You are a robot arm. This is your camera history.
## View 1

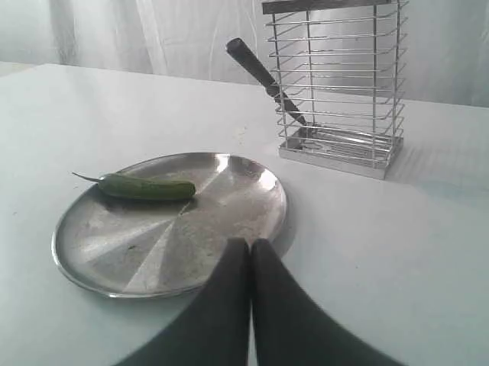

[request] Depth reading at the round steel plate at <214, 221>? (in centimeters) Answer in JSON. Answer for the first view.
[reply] {"estimate_cm": 44.0}
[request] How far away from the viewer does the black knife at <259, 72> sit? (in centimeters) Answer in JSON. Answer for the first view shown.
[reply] {"estimate_cm": 49.0}
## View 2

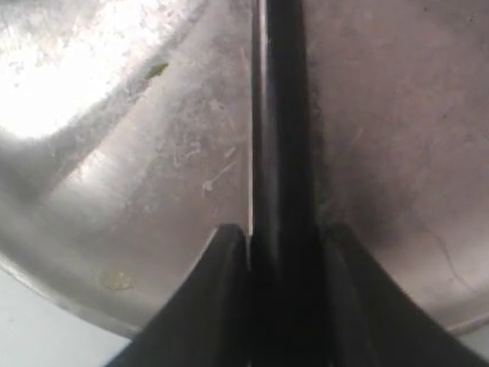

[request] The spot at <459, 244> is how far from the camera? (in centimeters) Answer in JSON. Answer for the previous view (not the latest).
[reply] {"estimate_cm": 37.5}
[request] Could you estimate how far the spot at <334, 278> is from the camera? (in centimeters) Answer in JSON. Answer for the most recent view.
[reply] {"estimate_cm": 9.7}
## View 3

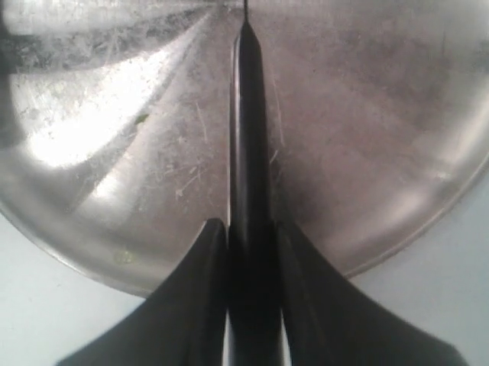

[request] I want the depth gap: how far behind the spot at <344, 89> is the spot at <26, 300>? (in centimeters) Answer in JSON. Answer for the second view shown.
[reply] {"estimate_cm": 2.4}
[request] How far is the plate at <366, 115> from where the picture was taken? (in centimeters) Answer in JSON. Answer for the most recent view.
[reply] {"estimate_cm": 16.2}
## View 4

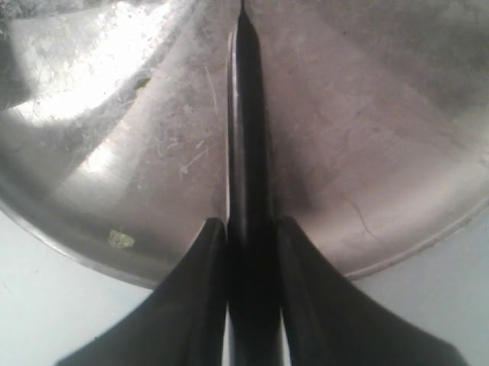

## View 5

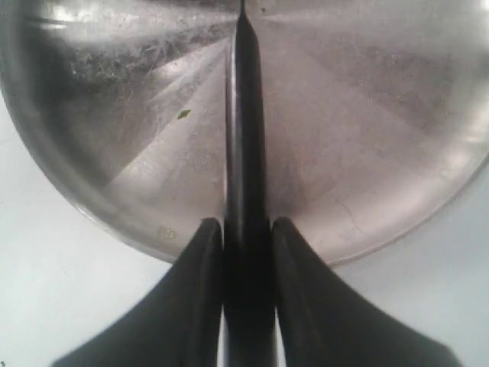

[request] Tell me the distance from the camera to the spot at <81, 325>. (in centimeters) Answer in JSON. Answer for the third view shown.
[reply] {"estimate_cm": 17.8}
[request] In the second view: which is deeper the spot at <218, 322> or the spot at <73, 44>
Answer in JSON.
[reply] {"estimate": "spot at <73, 44>"}
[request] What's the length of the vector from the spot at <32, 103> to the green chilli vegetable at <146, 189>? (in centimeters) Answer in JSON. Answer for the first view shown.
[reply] {"estimate_cm": 63.3}
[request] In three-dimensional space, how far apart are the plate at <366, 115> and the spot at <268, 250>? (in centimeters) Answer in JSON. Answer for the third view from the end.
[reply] {"estimate_cm": 9.0}
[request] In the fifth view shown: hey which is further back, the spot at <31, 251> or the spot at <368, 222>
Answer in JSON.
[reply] {"estimate": "spot at <31, 251>"}
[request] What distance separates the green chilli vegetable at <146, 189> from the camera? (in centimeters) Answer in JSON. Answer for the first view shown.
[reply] {"estimate_cm": 47.8}
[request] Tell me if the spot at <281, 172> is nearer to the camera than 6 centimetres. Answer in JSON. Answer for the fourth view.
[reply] {"estimate": false}
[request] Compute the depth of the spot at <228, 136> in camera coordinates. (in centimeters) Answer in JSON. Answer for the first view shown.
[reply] {"estimate_cm": 66.1}
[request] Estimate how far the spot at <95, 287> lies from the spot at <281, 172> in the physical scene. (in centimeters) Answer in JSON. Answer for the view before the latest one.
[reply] {"estimate_cm": 9.2}
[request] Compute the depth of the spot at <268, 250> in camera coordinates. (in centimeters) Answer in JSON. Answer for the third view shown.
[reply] {"estimate_cm": 9.8}
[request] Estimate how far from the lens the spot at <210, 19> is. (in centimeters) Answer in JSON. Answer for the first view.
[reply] {"estimate_cm": 95.5}
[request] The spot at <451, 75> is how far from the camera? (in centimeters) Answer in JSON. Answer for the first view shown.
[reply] {"estimate_cm": 70.8}
